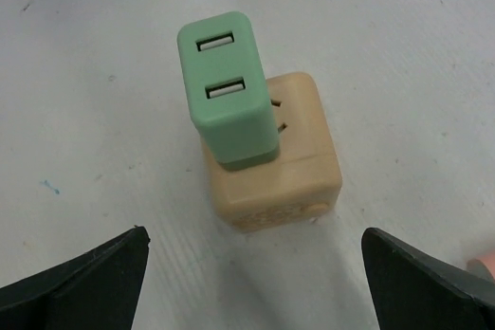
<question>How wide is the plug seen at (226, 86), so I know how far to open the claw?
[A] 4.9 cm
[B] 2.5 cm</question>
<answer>[B]</answer>
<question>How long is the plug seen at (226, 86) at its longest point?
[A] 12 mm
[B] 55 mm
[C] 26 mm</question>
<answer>[B]</answer>
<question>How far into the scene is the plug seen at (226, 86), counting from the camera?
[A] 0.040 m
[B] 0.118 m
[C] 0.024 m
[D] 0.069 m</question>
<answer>[B]</answer>
